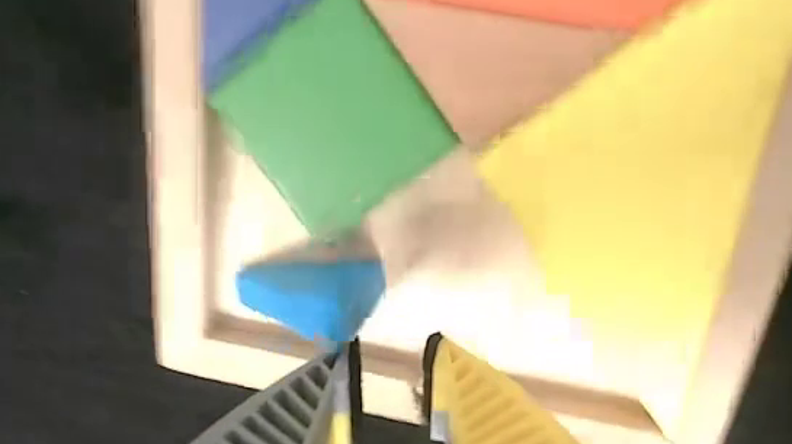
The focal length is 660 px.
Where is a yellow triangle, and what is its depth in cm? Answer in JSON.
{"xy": [625, 180], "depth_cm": 12.7}
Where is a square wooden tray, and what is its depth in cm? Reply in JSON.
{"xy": [218, 216], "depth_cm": 14.7}
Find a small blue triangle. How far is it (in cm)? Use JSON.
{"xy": [321, 299], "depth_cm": 13.0}
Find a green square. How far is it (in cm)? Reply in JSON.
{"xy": [327, 108], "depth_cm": 13.1}
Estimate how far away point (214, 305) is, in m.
0.154
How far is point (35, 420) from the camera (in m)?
0.175
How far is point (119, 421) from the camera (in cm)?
17.0
